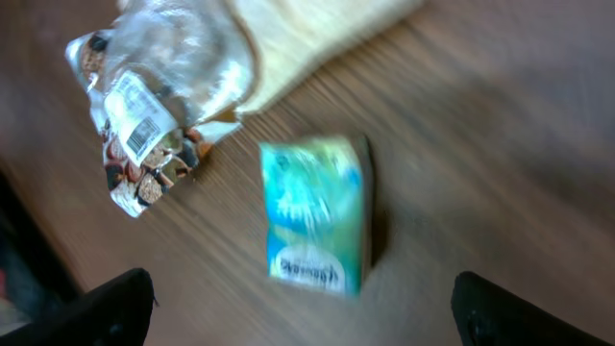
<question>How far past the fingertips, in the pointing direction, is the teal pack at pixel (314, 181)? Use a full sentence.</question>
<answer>To be level with the teal pack at pixel (314, 181), the gripper must still advance 5.4 centimetres.</answer>
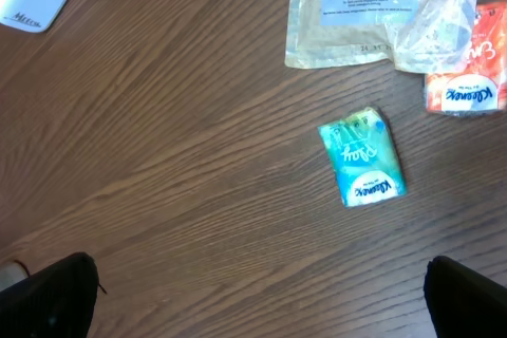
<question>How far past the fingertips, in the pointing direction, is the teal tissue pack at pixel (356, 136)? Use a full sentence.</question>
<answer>To be level with the teal tissue pack at pixel (356, 136), the gripper must still advance 17.8 centimetres.</answer>
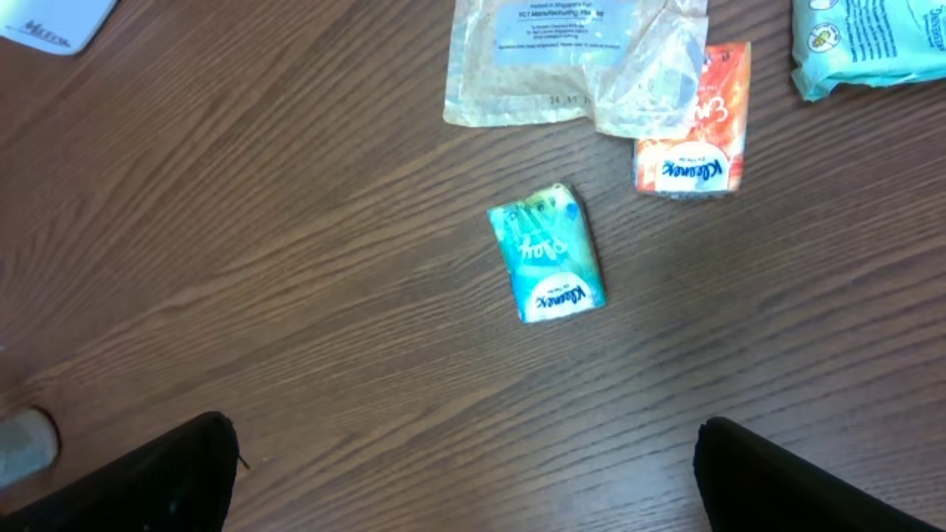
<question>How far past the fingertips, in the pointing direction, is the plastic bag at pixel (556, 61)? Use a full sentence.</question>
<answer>To be level with the plastic bag at pixel (556, 61), the gripper must still advance 21.0 centimetres.</answer>
